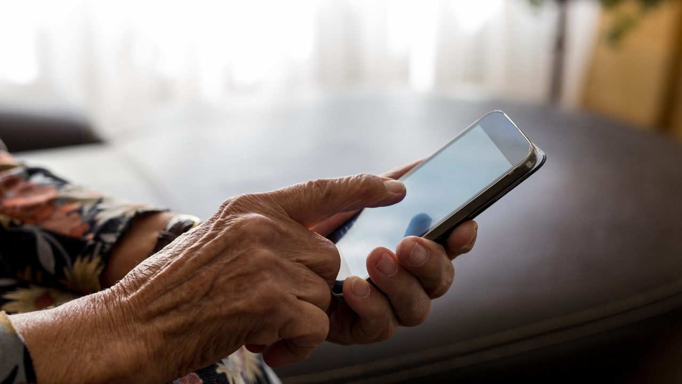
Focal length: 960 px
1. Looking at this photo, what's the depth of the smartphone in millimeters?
507 mm
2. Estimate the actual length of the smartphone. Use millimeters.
130 mm
